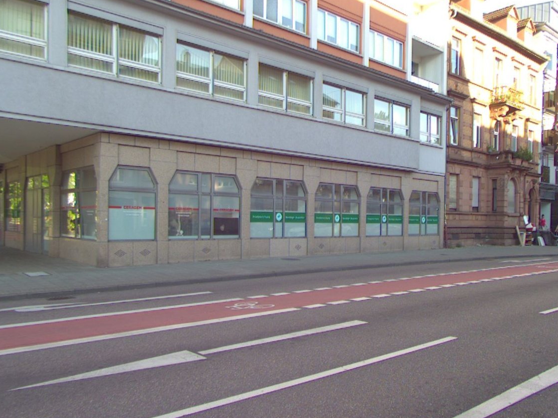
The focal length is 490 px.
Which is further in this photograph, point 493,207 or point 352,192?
point 493,207

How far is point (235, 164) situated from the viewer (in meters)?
18.2

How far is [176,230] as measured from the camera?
17478 millimetres

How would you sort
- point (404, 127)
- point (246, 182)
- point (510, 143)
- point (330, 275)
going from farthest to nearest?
point (510, 143) → point (404, 127) → point (246, 182) → point (330, 275)

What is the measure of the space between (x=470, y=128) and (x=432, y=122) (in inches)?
145

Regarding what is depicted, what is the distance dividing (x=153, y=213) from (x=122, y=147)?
7.34 feet

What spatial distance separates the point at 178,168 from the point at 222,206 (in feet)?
7.09

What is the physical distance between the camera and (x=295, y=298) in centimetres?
1008

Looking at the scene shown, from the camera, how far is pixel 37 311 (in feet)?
28.9

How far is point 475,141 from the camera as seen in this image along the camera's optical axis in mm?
29619

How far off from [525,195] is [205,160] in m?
23.3

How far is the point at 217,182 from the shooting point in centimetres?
1781

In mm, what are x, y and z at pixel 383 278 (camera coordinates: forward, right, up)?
(13835, 2942, -1891)

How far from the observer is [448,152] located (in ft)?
90.7

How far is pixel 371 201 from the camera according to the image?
23.3 meters

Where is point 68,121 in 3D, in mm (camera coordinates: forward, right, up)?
(14051, -5912, 2376)

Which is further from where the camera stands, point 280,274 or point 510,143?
point 510,143

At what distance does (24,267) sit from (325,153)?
11943 millimetres

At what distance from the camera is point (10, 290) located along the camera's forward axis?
10.8 metres

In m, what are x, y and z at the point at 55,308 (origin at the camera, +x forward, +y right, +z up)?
(9.04, -4.09, -1.77)

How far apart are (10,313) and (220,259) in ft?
30.5

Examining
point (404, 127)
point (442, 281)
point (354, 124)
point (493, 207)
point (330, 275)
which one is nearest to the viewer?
point (442, 281)

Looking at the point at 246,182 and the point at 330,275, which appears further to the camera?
the point at 246,182
